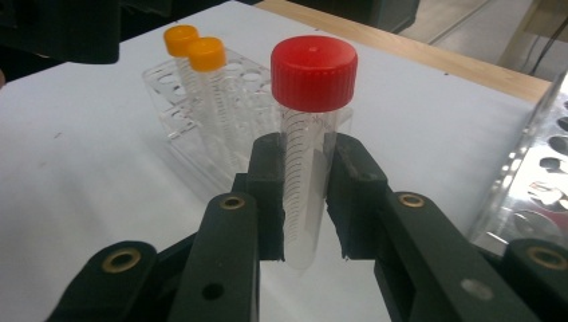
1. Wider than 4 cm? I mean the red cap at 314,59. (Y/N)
N
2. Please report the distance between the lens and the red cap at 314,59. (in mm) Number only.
63
